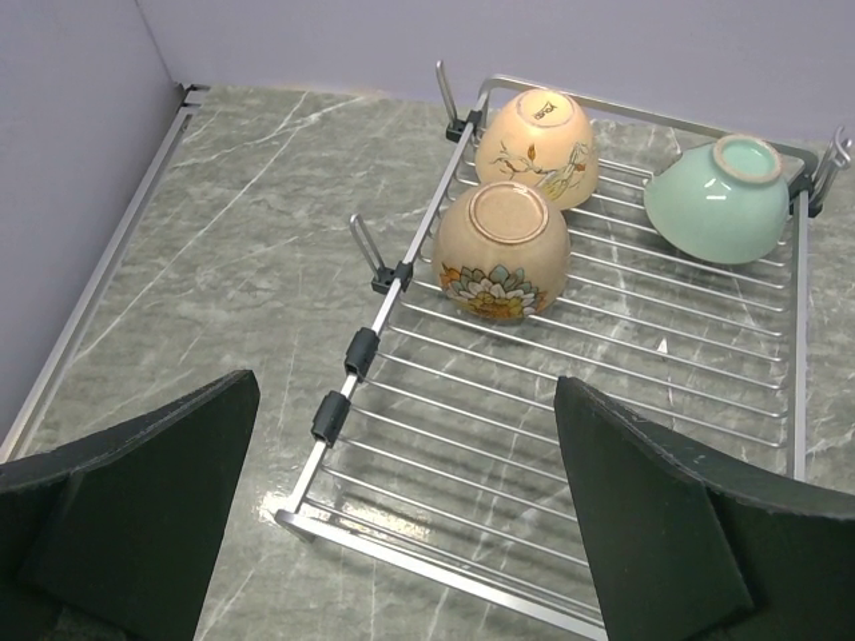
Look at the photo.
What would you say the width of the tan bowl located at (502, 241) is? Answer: 10.2 centimetres
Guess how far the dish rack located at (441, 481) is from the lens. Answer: 39.3 centimetres
